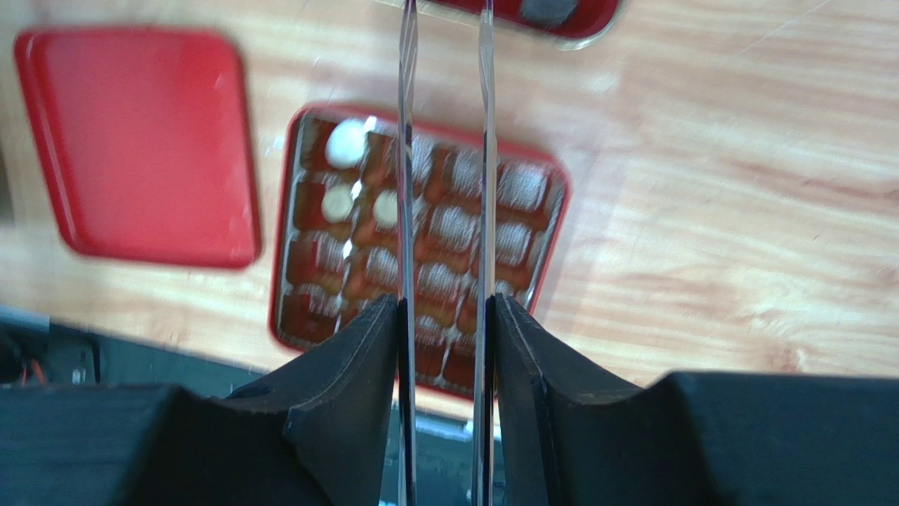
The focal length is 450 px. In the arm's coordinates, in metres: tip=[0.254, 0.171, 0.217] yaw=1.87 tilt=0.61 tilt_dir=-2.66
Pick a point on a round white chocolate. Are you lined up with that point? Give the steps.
Round white chocolate: pixel (345, 148)
Where the gripper would land if it went straight down: (480, 200)
Error right in the image ≈ -0.089 m
Error up in the image ≈ 0.041 m
Image right, in the arm's axes = (cos(yaw), sin(yaw)) = (cos(1.87), sin(1.87)) = (-0.295, 0.956)
Image up, in the arm's axes = (-sin(yaw), cos(yaw)) = (-0.956, -0.295)
Move = error right × image right + error up × image up = -0.089 × (-0.295, 0.956) + 0.041 × (-0.956, -0.295) = (-0.013, -0.097) m
Target = tip + move = (0.254, 0.171) + (-0.013, -0.097) = (0.241, 0.074) m
Distance to move = √((-0.013)² + (-0.097)²) = 0.098 m
Lined up (within 0.02 m)? 0.098 ≥ 0.02, so no
